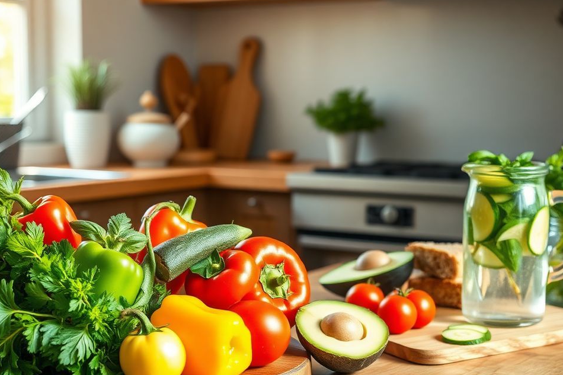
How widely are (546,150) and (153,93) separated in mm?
1704

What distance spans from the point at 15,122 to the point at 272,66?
3.94 ft

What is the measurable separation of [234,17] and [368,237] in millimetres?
1440

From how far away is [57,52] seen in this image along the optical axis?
3624mm

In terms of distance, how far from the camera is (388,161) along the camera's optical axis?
3614mm

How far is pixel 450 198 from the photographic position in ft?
9.27

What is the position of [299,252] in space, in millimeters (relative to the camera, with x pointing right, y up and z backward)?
(66, -239, -3193)

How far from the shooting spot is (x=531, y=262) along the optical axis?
1216 millimetres

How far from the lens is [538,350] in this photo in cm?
124

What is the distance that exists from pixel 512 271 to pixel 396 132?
2.46m

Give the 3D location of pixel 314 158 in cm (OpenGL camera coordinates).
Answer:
(15, 13, -385)

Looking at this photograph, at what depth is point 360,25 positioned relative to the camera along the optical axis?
368cm

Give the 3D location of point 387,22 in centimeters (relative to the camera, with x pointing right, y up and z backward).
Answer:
(44, 68, -362)

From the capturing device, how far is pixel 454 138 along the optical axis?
353 centimetres

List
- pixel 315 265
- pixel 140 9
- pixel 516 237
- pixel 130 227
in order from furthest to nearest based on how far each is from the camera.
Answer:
pixel 140 9, pixel 315 265, pixel 516 237, pixel 130 227

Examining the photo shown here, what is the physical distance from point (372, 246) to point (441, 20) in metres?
1.05

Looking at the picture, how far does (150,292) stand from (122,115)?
287cm

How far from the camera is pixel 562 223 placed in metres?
1.39

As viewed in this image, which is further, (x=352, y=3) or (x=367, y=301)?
(x=352, y=3)

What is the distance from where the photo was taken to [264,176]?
3.19m

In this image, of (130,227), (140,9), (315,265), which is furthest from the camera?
(140,9)

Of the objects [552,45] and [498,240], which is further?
[552,45]

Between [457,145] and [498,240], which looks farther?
[457,145]
